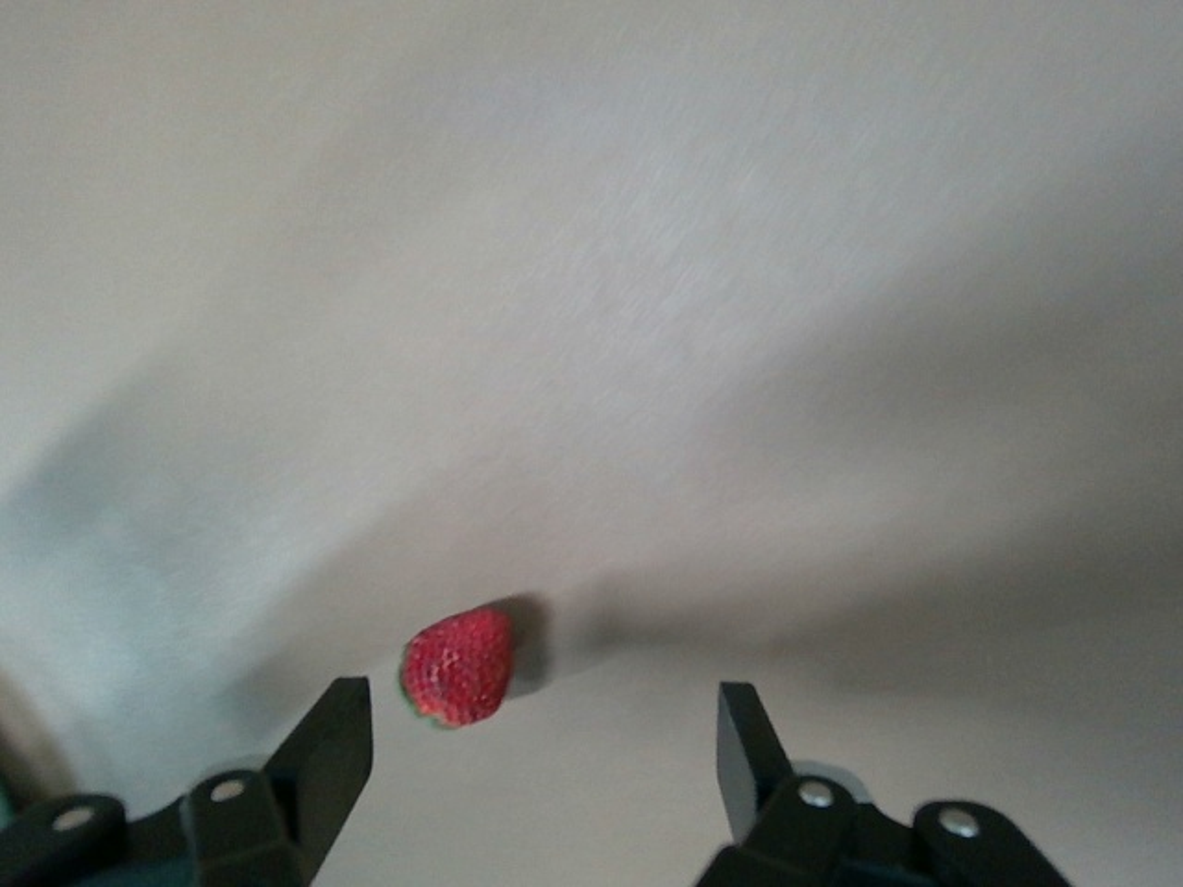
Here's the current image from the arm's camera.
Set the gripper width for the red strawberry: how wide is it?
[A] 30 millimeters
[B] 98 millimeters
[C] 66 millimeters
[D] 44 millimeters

[A] 30 millimeters

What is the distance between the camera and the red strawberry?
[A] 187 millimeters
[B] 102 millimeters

[A] 187 millimeters

